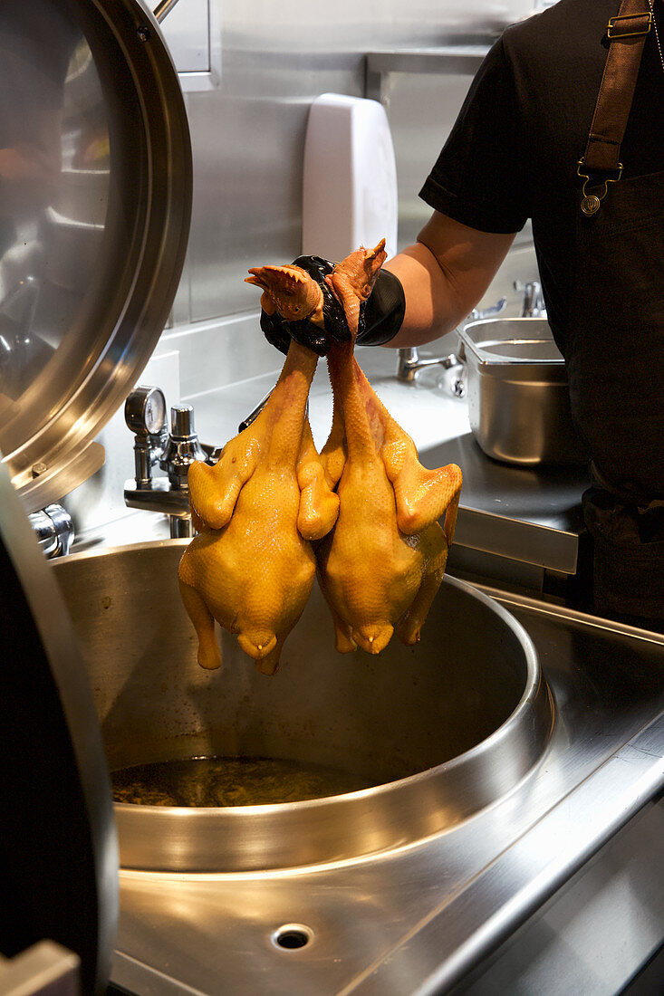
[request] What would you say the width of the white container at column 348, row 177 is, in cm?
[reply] 15.9 centimeters.
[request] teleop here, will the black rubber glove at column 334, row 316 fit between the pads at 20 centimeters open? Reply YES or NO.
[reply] YES.
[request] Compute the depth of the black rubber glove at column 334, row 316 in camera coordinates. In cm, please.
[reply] 149.5 centimeters.
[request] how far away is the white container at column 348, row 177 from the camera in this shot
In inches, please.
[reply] 102.1 inches.
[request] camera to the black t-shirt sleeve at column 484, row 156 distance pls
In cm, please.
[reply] 193.4 centimeters.
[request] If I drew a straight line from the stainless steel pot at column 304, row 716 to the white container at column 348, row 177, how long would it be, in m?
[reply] 1.035 meters.
